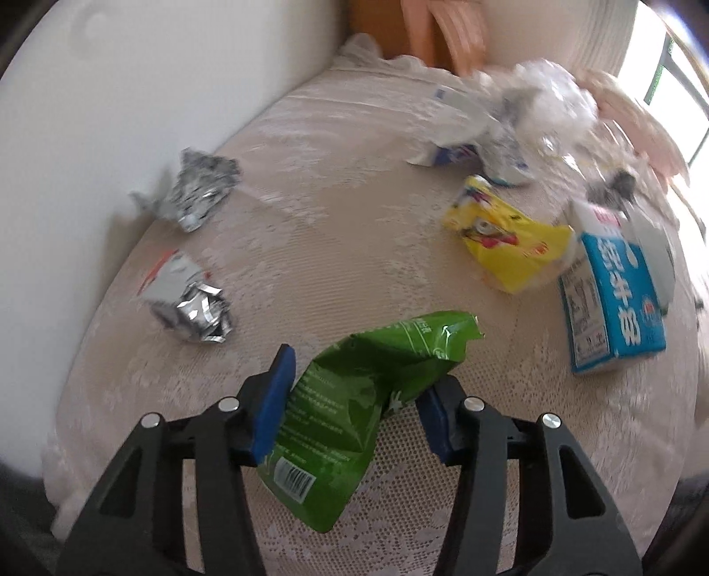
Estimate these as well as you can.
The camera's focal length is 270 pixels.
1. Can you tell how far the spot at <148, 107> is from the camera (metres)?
0.141 m
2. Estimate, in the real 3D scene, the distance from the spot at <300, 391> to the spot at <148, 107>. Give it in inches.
9.7 in
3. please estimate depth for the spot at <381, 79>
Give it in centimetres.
26.5 cm
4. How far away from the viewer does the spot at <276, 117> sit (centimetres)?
23.6 cm
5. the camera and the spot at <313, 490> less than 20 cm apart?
yes
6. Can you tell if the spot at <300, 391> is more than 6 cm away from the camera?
yes
